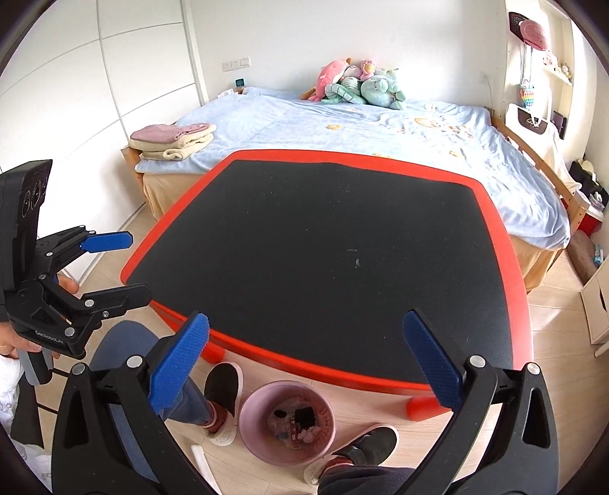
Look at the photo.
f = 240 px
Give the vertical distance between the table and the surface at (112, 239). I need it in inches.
~6.3 inches.
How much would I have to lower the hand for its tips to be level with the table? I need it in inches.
~5.9 inches.
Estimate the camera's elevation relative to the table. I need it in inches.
~10.6 inches.
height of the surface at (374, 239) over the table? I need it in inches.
~0.0 inches.
